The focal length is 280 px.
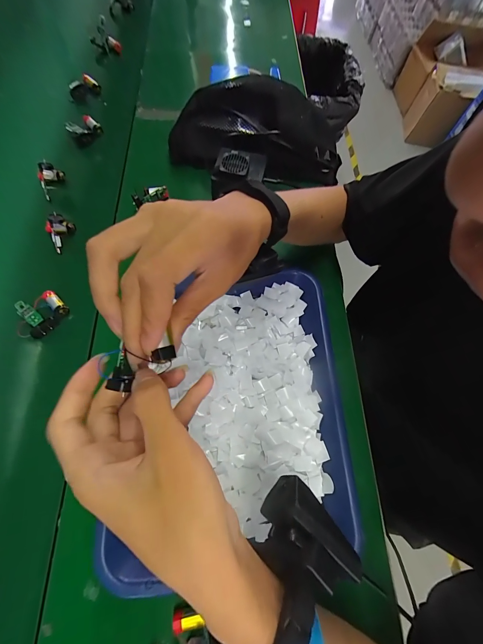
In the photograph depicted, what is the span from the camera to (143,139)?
0.528 metres

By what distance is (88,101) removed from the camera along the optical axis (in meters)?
0.583

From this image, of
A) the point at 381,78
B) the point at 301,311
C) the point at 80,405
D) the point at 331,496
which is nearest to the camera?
the point at 80,405

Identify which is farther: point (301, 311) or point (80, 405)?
point (301, 311)

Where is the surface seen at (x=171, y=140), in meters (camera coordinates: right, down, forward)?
(-0.118, -0.306, 0.479)

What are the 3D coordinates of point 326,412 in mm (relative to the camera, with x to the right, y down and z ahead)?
(98, 104, 326)

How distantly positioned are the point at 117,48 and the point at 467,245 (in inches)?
32.94

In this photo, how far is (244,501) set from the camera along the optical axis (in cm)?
30.1

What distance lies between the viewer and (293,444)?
316 mm

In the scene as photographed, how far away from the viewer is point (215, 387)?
0.339 metres

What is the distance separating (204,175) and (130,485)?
509 millimetres

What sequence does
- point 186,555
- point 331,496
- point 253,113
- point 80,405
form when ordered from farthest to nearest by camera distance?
point 253,113 → point 331,496 → point 80,405 → point 186,555

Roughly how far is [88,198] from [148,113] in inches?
7.98

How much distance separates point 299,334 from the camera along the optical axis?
37.3cm

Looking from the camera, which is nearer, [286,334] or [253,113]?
[286,334]

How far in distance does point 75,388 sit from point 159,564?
0.350 feet

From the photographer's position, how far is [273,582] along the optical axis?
166 millimetres

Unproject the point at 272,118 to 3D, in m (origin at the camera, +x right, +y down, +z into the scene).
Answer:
(0.057, -0.367, 0.511)

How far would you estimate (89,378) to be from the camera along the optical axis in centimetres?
18.3

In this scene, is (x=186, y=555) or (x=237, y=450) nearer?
(x=186, y=555)

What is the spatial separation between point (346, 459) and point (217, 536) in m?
0.202

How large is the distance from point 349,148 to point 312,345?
182.1cm

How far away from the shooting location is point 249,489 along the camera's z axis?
30.4cm
